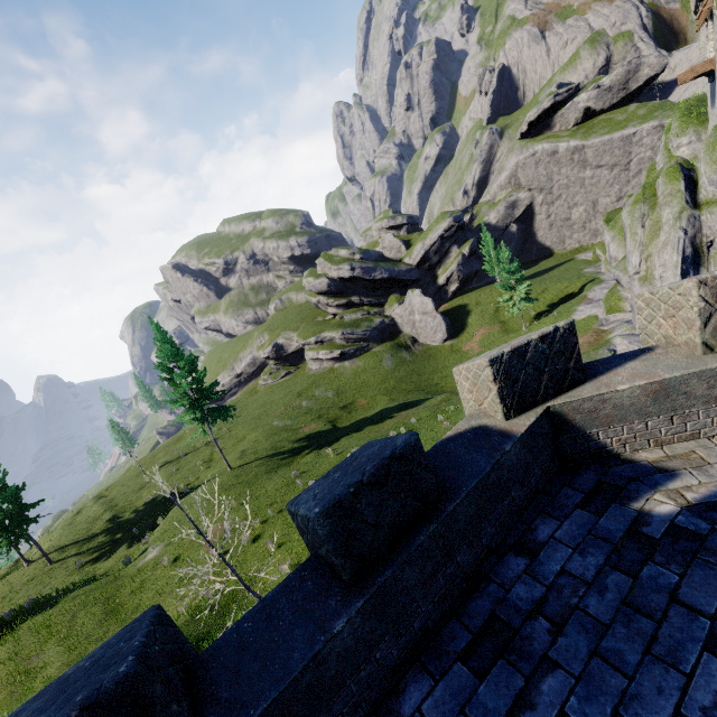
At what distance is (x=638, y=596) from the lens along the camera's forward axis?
343 cm

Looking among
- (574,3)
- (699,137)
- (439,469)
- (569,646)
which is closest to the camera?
(569,646)

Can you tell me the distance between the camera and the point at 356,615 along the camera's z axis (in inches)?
126

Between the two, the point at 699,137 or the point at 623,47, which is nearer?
the point at 699,137

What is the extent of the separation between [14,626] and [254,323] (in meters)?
58.9

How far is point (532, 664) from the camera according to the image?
3.24 meters

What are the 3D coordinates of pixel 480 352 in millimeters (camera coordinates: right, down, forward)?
(15735, -798, 46406)

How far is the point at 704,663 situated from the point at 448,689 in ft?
6.80

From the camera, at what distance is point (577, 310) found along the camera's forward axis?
36469mm

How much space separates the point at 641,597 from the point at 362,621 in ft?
8.74

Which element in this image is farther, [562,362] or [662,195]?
[662,195]

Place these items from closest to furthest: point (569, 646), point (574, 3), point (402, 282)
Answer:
point (569, 646), point (402, 282), point (574, 3)

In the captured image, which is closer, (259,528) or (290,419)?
(259,528)

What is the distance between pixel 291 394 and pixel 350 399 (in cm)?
957

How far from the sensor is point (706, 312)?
4.43 m

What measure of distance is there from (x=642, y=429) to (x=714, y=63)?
105 feet

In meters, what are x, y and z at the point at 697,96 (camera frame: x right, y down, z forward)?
(36.45, -28.14, 38.56)

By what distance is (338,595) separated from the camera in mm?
3398

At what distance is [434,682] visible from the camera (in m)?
3.40

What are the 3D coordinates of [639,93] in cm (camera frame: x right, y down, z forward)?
(4411, -4164, 5634)

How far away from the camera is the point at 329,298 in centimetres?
5859

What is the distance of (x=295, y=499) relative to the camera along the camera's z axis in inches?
165

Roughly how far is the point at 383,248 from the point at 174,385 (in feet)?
143
